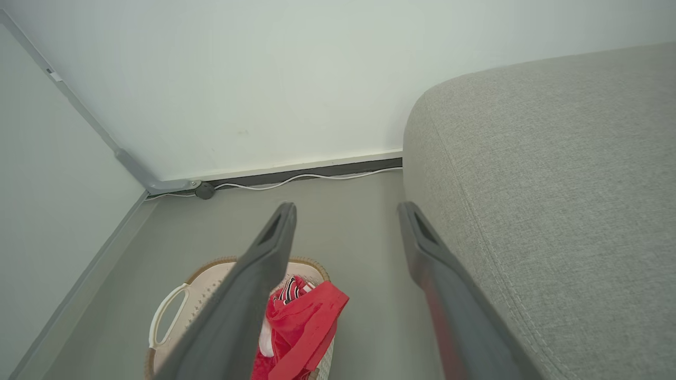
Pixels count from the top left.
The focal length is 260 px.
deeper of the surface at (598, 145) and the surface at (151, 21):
the surface at (151, 21)
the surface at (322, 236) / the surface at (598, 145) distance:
55.2 centimetres
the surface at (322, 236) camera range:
68.5 centimetres
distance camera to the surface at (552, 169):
26.4 centimetres
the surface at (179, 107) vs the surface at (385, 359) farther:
the surface at (179, 107)
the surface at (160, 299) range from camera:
66.0 centimetres
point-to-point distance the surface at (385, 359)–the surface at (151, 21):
89.0 centimetres
